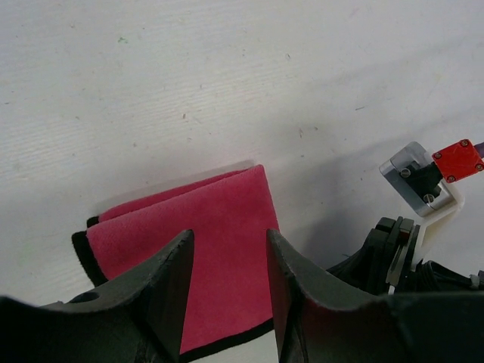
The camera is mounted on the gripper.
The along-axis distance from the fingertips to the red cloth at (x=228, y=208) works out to 62 millimeters.
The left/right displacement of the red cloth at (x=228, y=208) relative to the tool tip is 7 millimeters to the left.
